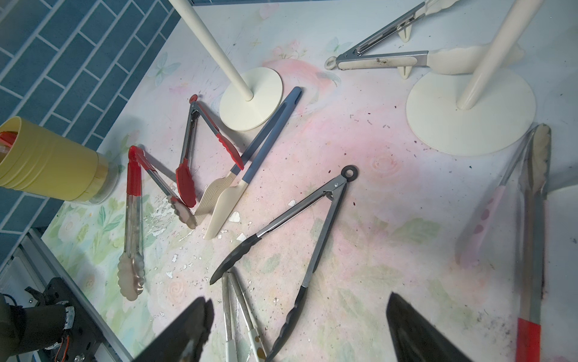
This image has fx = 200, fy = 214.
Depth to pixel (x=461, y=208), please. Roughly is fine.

Roughly 0.25 m

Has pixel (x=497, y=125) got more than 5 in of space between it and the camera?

Yep

